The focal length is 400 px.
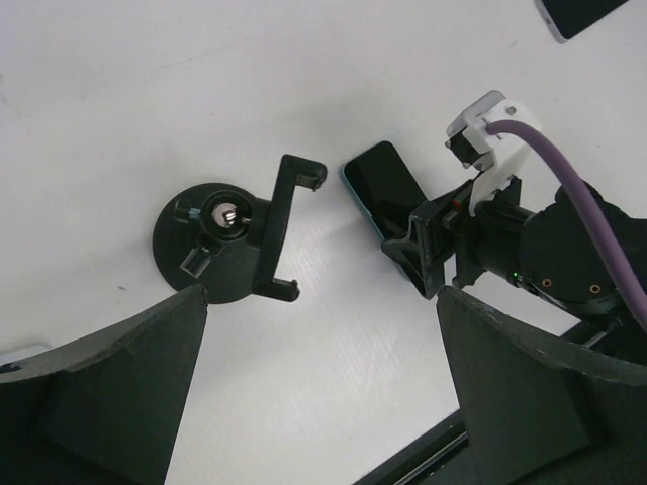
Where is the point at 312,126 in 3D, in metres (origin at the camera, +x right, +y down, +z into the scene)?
(-0.013, -0.125, 0.406)

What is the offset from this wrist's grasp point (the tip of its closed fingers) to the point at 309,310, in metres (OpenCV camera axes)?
(-0.014, 0.044, 0.242)

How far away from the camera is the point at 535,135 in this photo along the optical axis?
22.1 cm

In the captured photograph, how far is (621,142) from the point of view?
0.52m

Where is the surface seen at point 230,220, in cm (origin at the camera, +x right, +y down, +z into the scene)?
(-4.9, -1.5, 20.6)

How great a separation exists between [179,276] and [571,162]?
48.5 cm

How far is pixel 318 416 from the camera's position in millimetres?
387

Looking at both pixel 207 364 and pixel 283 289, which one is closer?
pixel 283 289

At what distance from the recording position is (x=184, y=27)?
37.7cm

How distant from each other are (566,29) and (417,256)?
39.5 cm

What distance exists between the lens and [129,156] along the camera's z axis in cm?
35.6

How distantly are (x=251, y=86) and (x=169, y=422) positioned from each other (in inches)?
13.77

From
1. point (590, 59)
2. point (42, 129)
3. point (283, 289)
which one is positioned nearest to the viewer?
point (283, 289)

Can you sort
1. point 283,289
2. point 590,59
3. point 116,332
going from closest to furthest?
point 116,332
point 283,289
point 590,59

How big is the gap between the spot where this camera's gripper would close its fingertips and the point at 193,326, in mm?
47

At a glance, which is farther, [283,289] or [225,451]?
[225,451]

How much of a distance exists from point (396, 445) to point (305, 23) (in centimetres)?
44.9

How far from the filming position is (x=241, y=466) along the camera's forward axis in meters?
0.36

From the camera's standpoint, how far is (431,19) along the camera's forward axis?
45.6cm

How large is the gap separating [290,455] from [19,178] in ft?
1.13

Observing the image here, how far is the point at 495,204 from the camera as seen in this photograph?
0.29 meters

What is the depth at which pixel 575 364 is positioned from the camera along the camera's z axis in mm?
75

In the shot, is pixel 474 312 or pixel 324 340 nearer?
pixel 474 312

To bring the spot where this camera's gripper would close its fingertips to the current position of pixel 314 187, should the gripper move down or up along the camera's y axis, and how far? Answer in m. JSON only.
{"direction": "up", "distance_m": 0.050}

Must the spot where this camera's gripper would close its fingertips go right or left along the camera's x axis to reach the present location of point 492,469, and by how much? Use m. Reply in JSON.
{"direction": "right", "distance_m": 0.045}

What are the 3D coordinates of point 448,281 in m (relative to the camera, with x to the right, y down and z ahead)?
(0.132, 0.035, 0.427)

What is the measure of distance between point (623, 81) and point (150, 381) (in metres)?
0.67
